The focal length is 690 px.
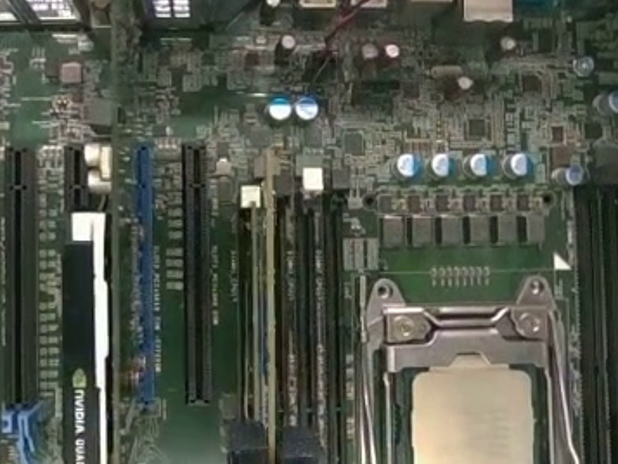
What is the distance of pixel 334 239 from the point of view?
248 millimetres

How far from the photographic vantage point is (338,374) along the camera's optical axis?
0.250 meters

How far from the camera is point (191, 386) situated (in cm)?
23.8

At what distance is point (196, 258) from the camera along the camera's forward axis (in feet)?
0.792

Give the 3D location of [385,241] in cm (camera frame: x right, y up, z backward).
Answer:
(2.7, -0.3, -25.1)

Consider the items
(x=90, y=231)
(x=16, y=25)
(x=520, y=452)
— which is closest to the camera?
(x=90, y=231)

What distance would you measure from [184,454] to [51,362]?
2.24 inches

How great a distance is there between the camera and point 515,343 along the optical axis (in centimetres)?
25.6

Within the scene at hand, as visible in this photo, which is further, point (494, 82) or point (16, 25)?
point (494, 82)

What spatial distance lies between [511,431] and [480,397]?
0.016 meters

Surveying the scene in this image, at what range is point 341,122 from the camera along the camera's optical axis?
0.251m

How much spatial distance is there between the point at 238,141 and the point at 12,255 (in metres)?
0.089

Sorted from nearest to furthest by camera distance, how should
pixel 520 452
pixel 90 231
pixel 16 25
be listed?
1. pixel 90 231
2. pixel 16 25
3. pixel 520 452

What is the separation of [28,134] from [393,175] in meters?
0.132

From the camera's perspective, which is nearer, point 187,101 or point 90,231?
point 90,231

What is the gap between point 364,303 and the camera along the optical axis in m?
0.251

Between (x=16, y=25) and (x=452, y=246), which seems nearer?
(x=16, y=25)

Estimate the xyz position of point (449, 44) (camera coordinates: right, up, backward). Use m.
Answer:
(0.051, 0.069, -0.256)

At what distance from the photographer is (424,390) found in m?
0.250

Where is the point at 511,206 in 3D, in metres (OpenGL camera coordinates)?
(0.073, 0.010, -0.261)

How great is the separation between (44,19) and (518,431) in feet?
0.722

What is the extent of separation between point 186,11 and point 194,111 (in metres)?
0.036

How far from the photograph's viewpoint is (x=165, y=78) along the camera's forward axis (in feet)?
0.791
